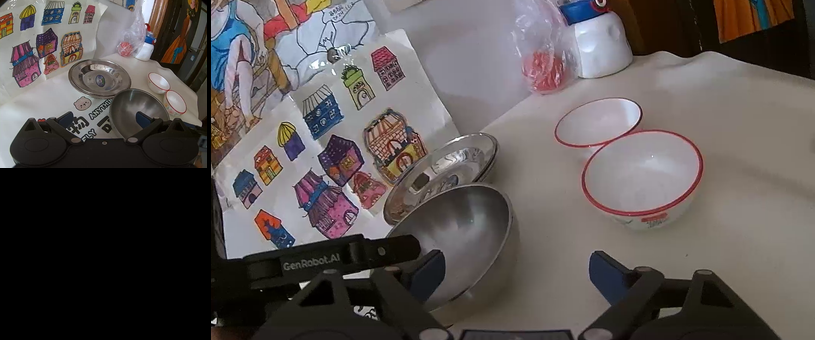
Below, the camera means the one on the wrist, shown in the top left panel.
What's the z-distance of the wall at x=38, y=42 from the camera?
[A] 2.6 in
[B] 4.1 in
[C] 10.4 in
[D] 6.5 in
D
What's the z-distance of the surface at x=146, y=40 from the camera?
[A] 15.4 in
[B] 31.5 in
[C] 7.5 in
A
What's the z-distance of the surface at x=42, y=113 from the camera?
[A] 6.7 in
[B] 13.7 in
A
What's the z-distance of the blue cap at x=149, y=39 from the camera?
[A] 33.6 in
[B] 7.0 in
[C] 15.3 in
C
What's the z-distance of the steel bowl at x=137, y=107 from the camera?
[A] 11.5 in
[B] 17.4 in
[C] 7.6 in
C
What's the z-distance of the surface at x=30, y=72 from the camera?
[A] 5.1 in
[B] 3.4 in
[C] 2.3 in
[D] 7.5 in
D
